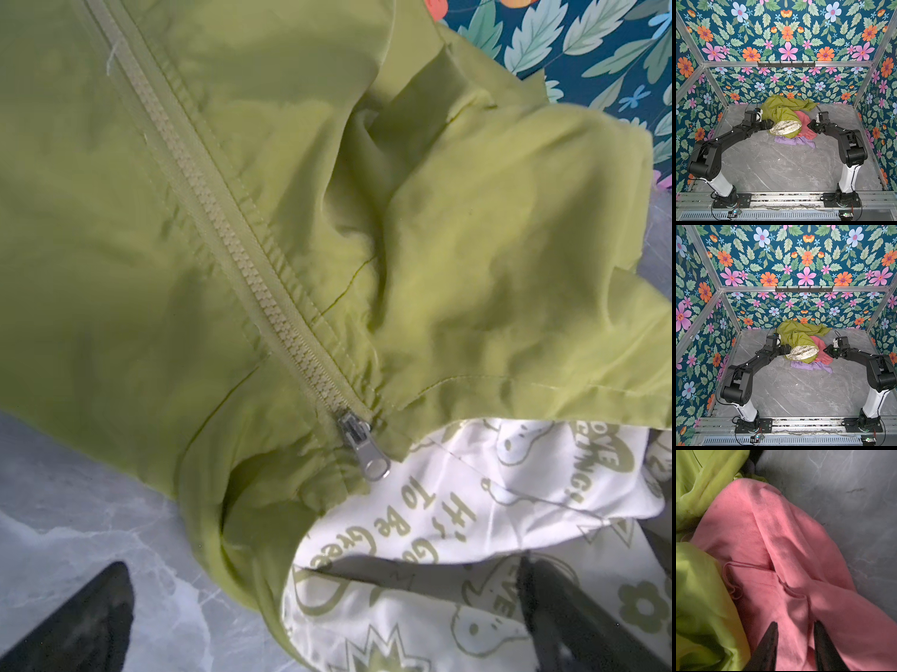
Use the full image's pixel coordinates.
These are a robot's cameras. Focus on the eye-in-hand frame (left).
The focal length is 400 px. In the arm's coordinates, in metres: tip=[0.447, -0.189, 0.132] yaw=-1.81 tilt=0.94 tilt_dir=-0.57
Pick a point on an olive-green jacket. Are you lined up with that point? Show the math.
Olive-green jacket: pixel (157, 214)
Spot straight below the gripper: (263, 571)
Error right in the image ≈ -0.055 m
Error up in the image ≈ 0.116 m
Image right, in the arm's axes = (cos(yaw), sin(yaw)) = (cos(-1.81), sin(-1.81)) = (-0.237, -0.972)
Image up, in the arm's axes = (-sin(yaw), cos(yaw)) = (0.972, -0.237)
Move = error right × image right + error up × image up = -0.055 × (-0.237, -0.972) + 0.116 × (0.972, -0.237) = (0.126, 0.026) m
New position = tip + move = (0.447, -0.189) + (0.126, 0.026) = (0.573, -0.163) m
Distance to move = √(0.126² + 0.026²) = 0.129 m
Lined up (within 0.02 m)? 0.129 ≥ 0.02, so no
